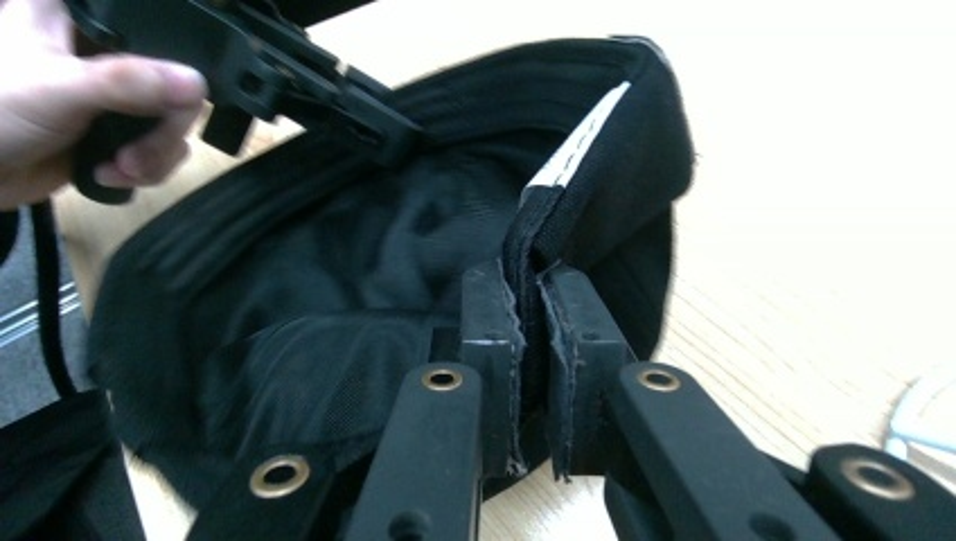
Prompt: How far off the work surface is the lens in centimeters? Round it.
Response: ~18 cm.

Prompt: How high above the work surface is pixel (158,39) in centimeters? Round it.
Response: ~11 cm.

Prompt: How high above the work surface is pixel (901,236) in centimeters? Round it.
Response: ~0 cm.

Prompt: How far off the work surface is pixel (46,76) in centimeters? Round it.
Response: ~10 cm.

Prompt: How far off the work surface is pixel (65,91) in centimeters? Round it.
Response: ~10 cm.

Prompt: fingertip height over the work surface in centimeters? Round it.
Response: ~9 cm.

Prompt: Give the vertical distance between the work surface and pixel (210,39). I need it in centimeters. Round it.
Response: ~11 cm.

